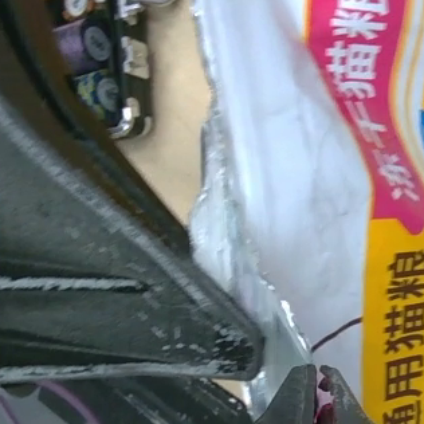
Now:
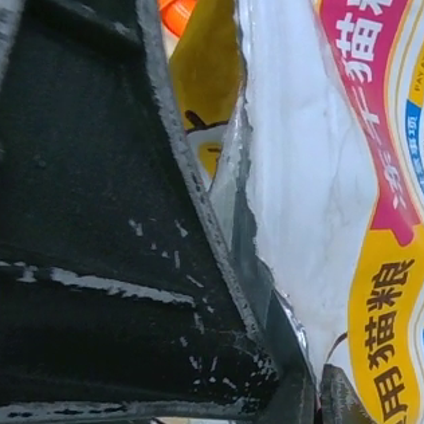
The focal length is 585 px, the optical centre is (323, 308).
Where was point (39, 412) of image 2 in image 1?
[10, 374]
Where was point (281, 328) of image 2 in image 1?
moved
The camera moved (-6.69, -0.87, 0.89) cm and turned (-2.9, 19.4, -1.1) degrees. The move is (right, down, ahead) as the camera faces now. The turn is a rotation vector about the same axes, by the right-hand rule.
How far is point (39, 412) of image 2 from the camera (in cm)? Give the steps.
Match in image 1: (10, 374)
Lens distortion: small
Without the rotation = (10, 374) rotated by (2.9, -19.4, 1.1) degrees = (-315, 349)
Parallax in x = -315 - 39 = -354 px
Pixels from centre = -315 - 323 = -638 px
Depth = (focal length · move right - pixels from centre · move ahead) / parallax = (585 · (-6.69) - (-638) · 0.89) / (-354) = (-3913.65 - (-567.82)) / (-354) = -3345.83 / (-354) = 9.5 cm
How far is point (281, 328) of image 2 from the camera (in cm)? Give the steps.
Match in image 1: it moved, so can't triangulate
Depth by eye ≈ 13.3 cm
